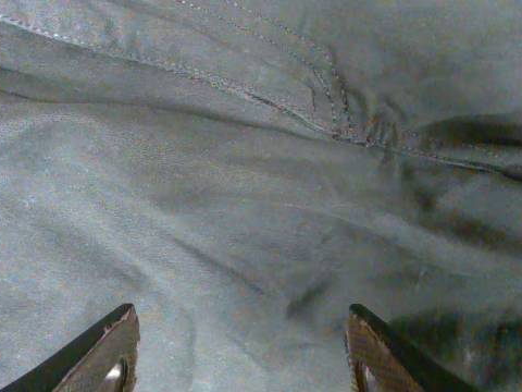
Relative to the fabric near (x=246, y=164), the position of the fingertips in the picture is lower.
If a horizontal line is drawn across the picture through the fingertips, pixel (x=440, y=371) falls below it.
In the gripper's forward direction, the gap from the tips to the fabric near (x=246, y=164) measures 3.2 in.
